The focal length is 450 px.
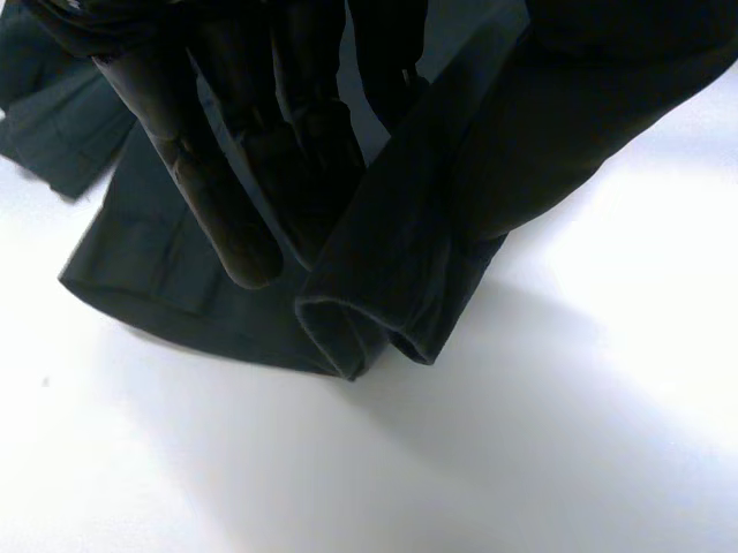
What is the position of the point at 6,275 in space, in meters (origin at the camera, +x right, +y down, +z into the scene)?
(-0.231, -0.003, 0.285)

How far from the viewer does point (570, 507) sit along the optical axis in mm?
163

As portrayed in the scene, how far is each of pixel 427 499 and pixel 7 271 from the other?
0.292 m

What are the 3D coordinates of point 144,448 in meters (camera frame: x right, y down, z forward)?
(-0.105, 0.079, 0.210)

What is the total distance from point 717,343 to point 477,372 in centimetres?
9.4

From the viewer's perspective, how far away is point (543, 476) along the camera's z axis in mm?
168

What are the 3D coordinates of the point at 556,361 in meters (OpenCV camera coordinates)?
(0.076, 0.033, 0.183)

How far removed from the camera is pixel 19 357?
258 mm

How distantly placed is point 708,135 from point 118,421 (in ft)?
1.036

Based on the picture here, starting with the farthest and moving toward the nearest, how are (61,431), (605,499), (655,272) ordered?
(61,431)
(655,272)
(605,499)

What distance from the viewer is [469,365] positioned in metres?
0.187

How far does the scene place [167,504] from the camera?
0.198 metres

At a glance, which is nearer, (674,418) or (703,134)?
(674,418)

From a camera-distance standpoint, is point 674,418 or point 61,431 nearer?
point 674,418

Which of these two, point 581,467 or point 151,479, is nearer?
point 581,467

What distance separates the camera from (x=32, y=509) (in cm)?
21.7

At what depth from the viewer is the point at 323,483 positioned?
18.3cm

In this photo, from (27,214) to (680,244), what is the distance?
38.1 cm

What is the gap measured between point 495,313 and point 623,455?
0.231ft

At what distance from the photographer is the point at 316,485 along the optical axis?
183 mm

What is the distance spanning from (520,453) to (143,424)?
0.173m

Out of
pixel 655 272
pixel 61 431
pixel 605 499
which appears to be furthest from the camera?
pixel 61 431

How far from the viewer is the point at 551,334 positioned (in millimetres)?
187
